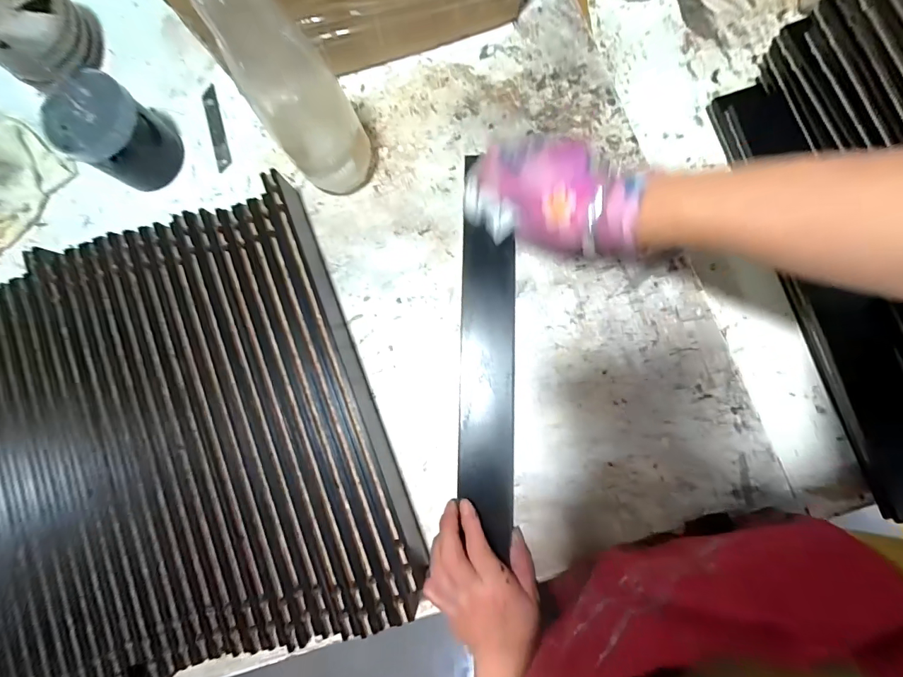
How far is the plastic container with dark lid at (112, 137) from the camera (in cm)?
40.1
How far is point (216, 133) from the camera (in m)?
0.431
